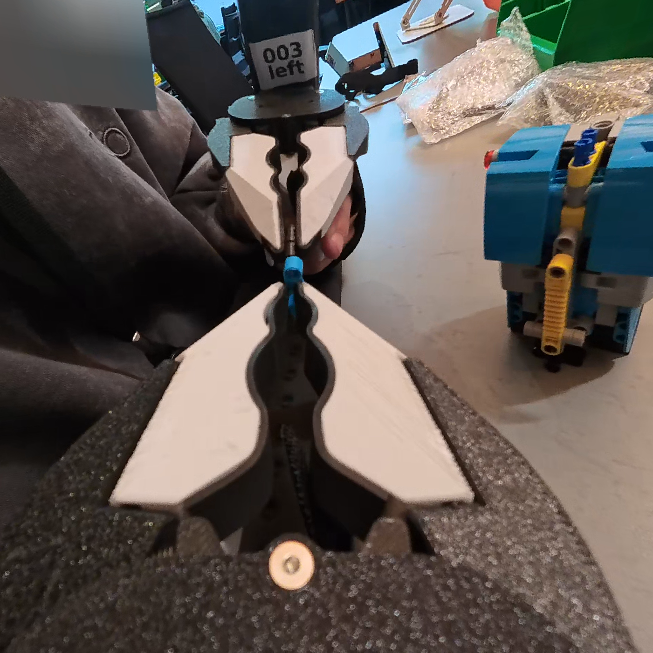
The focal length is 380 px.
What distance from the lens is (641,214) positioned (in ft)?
0.467

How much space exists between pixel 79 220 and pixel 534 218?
234 millimetres

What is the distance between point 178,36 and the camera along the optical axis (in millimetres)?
1120

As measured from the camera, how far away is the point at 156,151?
333mm

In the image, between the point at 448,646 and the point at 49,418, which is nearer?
the point at 448,646

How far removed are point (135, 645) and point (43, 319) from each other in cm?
21.8

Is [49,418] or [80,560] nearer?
[80,560]

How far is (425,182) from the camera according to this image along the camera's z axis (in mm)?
416

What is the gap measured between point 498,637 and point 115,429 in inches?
2.77

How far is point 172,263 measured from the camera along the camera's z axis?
0.278 metres

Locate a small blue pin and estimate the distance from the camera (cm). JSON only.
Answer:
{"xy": [292, 267], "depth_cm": 13.8}

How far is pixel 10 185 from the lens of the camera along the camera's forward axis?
0.172 metres

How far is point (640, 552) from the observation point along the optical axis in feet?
0.503

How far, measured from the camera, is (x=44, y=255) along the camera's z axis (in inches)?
7.54

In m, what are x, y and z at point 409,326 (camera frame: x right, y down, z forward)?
(0.056, 0.000, 0.273)

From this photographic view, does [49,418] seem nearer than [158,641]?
No

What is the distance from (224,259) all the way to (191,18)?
4.404 feet

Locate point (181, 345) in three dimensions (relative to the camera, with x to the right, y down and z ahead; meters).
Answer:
(-0.116, 0.015, 0.286)
